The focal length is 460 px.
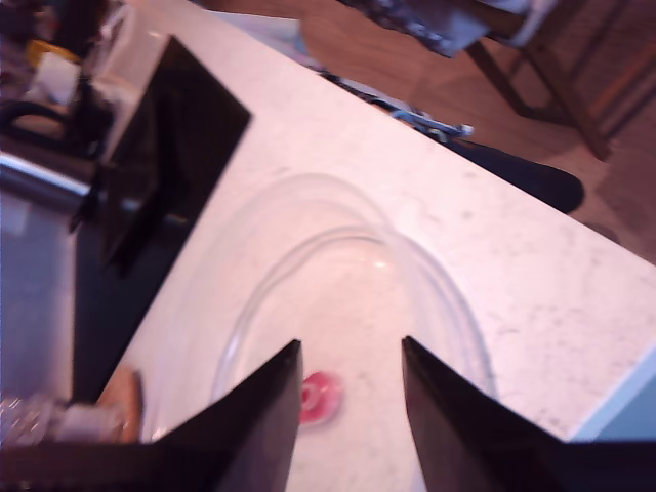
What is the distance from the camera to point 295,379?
116mm

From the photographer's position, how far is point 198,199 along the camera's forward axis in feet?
1.803

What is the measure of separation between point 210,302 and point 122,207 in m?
0.391

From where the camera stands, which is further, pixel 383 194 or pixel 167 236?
pixel 167 236

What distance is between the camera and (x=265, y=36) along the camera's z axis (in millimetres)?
909

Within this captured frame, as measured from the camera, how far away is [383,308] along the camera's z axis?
27.5 cm

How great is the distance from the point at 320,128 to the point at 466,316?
0.752 feet

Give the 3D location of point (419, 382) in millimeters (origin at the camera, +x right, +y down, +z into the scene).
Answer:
(19, 30, 108)

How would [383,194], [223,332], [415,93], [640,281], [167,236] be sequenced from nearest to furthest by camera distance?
[640,281]
[383,194]
[223,332]
[167,236]
[415,93]

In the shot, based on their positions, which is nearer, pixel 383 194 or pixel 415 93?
pixel 383 194

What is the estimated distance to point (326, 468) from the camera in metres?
0.269

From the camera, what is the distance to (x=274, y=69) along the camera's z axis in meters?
0.506

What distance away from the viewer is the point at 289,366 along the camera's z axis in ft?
0.365

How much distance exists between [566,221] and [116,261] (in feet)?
2.203

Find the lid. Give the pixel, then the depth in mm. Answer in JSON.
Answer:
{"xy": [338, 297], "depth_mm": 308}

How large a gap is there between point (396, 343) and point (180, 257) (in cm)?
35.3

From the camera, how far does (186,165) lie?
62.0 cm

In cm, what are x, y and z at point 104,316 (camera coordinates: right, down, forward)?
(-34.5, 8.9, 68.3)
